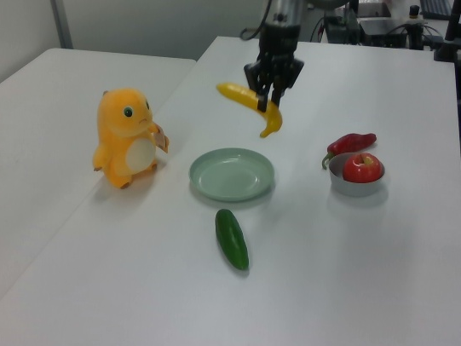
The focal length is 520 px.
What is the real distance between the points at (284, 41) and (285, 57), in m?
0.055
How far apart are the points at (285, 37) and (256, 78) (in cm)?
9.5
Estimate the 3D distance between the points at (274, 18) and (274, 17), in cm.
0.2
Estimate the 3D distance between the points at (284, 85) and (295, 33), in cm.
11.7
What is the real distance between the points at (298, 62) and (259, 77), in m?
0.087
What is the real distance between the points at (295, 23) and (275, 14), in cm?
4.1
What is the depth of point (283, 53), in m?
0.994
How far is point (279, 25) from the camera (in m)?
0.976
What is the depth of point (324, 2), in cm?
84.4
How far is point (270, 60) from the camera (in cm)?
101.7
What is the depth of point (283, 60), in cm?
103.4
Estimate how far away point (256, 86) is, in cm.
103.0
